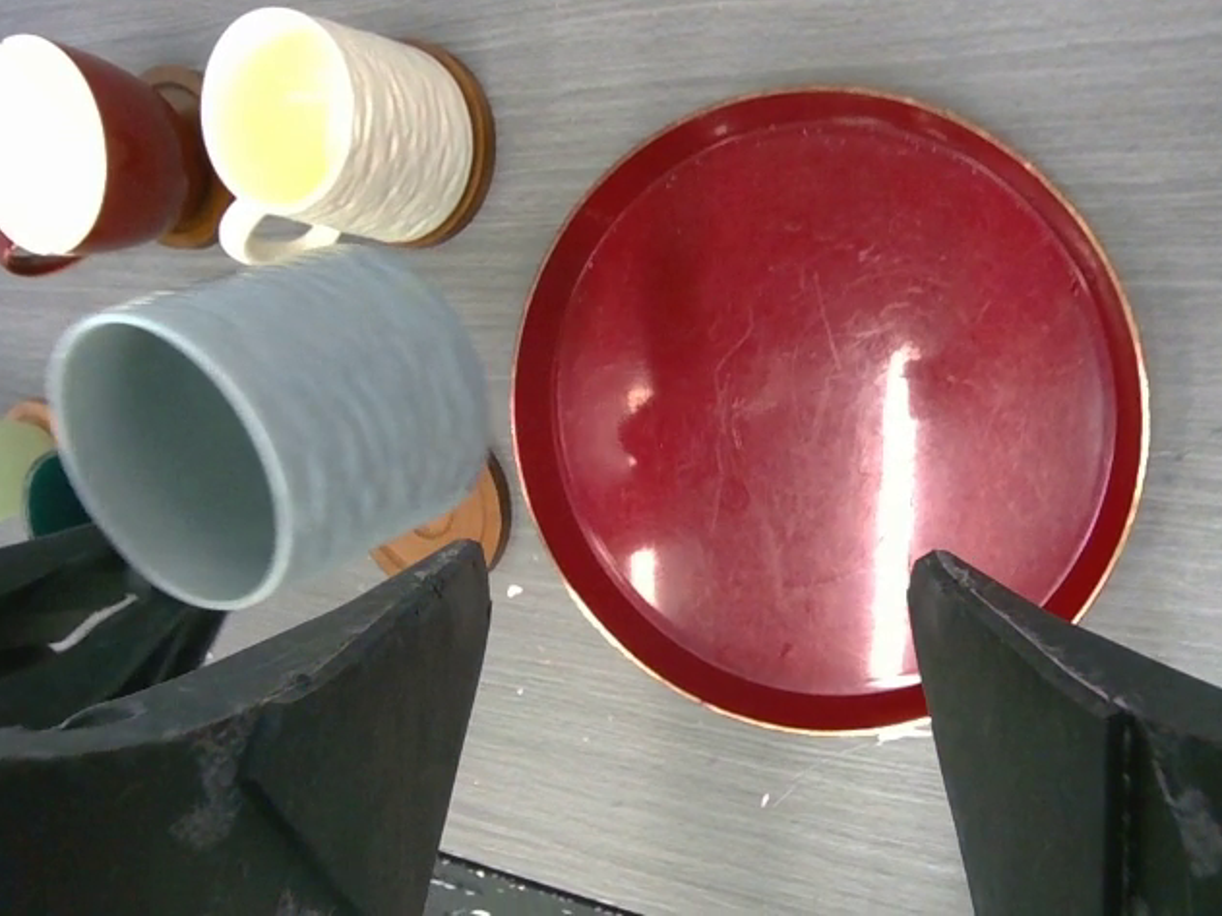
Question: What's the ribbed grey-white cup located at (x=270, y=423)'s width (inches)? Answer in JSON.
Answer: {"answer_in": 4.9}

Question: the depth at the red tray located at (x=829, y=378) (inches)? Answer in JSON.
Answer: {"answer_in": 15.9}

